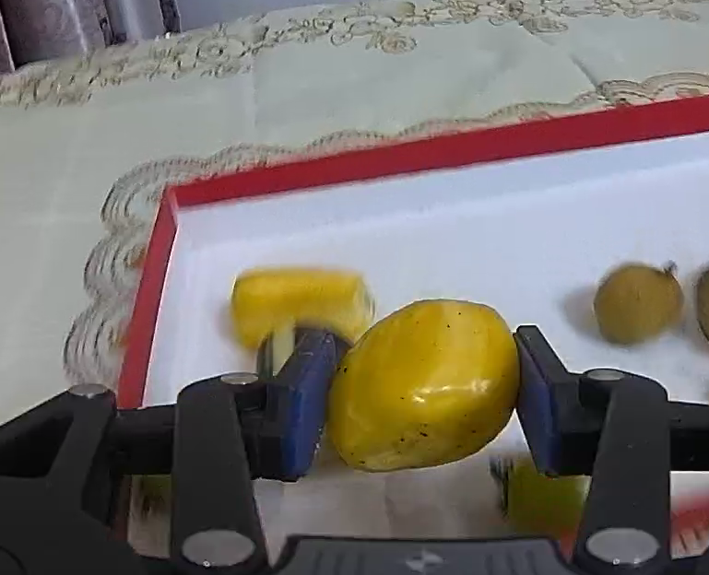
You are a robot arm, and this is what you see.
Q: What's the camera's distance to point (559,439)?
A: 10.3 centimetres
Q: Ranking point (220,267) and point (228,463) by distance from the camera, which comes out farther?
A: point (220,267)
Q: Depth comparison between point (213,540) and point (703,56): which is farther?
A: point (703,56)
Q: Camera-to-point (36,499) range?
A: 7.0 centimetres
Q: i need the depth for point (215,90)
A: 43.8 centimetres
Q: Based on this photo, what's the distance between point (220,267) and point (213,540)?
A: 23.4 centimetres
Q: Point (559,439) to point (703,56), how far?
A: 41.1 centimetres
